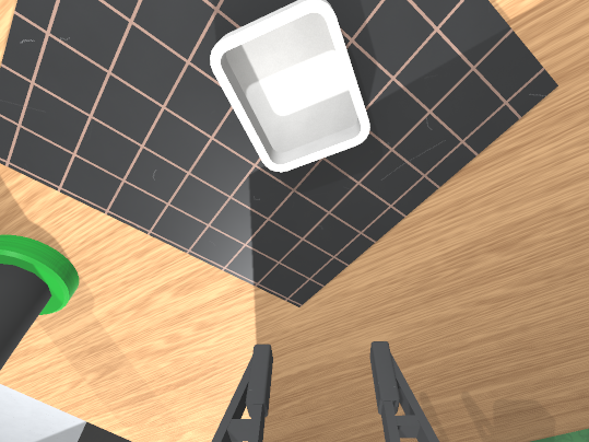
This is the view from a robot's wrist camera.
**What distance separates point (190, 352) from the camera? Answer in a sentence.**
The estimated depth of point (190, 352) from the camera is 44.8 centimetres.

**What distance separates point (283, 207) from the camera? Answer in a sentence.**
The estimated depth of point (283, 207) from the camera is 30.6 centimetres.

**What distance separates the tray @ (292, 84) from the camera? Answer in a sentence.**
The estimated depth of the tray @ (292, 84) from the camera is 23.9 centimetres.

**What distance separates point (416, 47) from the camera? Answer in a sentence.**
The estimated depth of point (416, 47) from the camera is 22.5 centimetres.

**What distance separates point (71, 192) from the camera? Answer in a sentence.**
The estimated depth of point (71, 192) from the camera is 30.2 centimetres.

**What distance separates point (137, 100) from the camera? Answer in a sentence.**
The estimated depth of point (137, 100) from the camera is 25.3 centimetres.

